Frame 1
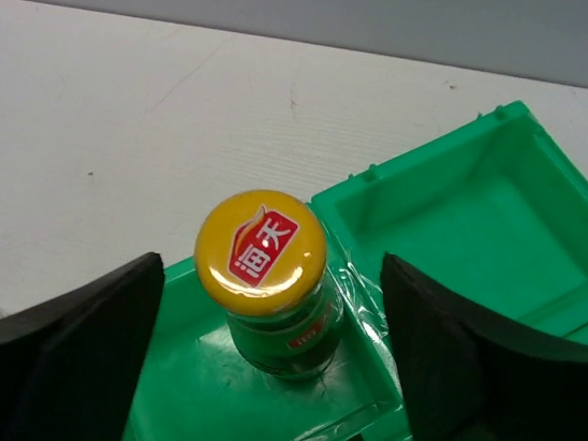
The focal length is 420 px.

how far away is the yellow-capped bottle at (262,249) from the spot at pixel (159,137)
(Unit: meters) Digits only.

0.273

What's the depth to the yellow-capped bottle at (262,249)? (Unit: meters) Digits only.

0.102

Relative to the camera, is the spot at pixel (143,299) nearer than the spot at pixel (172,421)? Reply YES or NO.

YES

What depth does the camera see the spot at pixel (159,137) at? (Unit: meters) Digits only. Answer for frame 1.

0.343

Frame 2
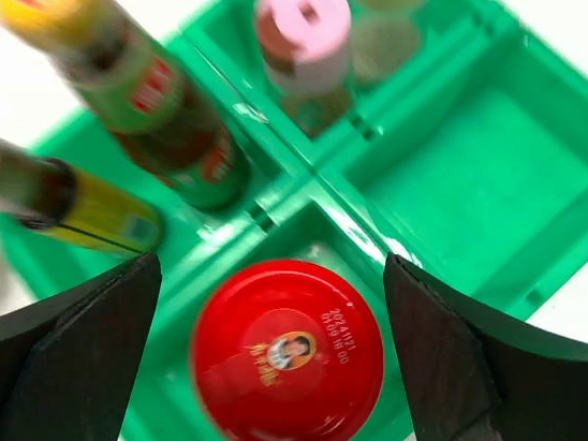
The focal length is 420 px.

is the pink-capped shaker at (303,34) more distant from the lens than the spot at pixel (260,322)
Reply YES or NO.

YES

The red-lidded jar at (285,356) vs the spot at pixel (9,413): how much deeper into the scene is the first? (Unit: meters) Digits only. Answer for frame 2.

0.059

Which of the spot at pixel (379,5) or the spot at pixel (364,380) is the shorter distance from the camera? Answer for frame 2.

spot at pixel (364,380)

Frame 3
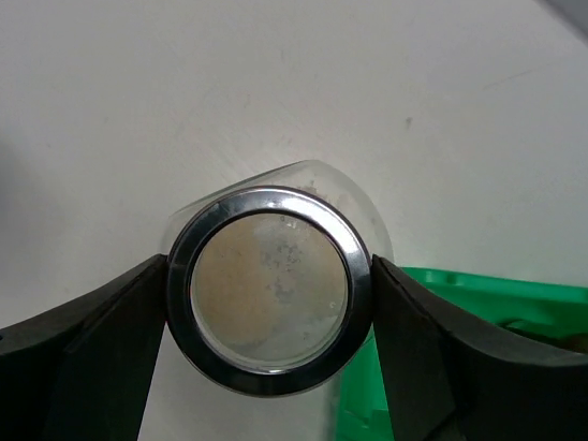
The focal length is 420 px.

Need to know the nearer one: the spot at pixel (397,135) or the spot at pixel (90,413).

spot at pixel (90,413)

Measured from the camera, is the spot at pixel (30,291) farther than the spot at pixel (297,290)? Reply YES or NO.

YES

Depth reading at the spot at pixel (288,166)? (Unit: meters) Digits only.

0.361

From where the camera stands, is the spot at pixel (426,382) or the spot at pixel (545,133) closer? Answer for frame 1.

spot at pixel (426,382)

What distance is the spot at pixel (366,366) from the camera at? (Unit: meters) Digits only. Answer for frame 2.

0.129

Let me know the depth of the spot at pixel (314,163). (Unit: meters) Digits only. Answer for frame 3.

0.362

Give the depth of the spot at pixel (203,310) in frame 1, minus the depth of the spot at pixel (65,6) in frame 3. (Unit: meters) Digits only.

-0.108

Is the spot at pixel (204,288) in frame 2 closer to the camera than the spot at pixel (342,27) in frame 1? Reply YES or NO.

YES

